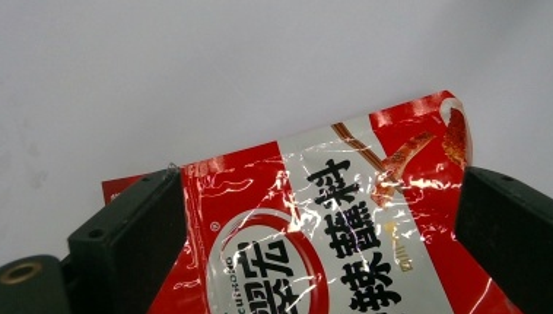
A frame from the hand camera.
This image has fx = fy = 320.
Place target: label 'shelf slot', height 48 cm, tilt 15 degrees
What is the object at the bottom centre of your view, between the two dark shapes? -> It is a shiny red and white packet with Chinese writing on it.
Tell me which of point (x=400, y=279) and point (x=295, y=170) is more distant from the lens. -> point (x=295, y=170)
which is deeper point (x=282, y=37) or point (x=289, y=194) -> point (x=282, y=37)
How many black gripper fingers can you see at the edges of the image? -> There are two black gripper fingers.
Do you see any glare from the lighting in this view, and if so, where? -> Yes, there are bright reflections on the shiny surface of the packet.
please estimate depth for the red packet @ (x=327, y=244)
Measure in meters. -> 0.172
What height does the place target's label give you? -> 48 cm
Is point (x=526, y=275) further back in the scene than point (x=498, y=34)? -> No.
